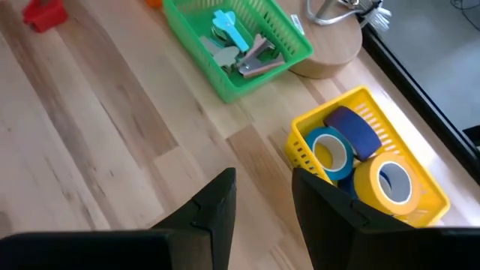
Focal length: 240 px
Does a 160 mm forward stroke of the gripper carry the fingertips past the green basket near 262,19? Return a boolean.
false

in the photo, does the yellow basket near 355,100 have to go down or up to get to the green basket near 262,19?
up

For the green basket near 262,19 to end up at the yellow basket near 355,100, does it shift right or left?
right

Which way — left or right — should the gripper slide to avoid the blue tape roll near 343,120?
left

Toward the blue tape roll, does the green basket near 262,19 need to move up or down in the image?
down

